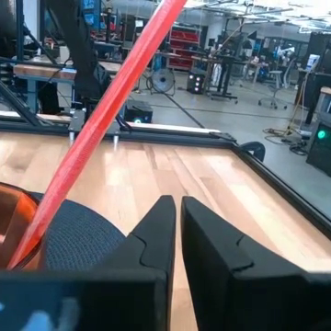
Distance from the claw tips to the red straw at pixel column 113, row 102 is estimated at forty-six millimetres.
